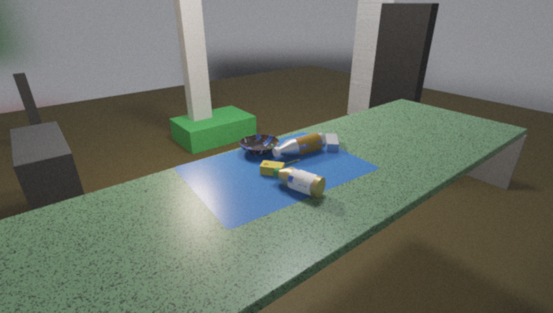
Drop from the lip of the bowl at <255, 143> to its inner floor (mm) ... 29 mm
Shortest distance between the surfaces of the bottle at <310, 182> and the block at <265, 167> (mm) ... 12 mm
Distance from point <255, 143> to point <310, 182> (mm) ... 373 mm
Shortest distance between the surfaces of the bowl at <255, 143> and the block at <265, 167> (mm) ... 57 mm
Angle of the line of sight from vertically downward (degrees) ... 64 deg
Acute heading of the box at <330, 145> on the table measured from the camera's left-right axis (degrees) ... 85 deg
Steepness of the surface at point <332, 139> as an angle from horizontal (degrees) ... 0 deg
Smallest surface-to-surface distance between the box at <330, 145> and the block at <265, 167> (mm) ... 201 mm
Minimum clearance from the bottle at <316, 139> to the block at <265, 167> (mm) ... 48 mm
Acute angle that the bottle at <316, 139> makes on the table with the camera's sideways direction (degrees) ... 32 deg
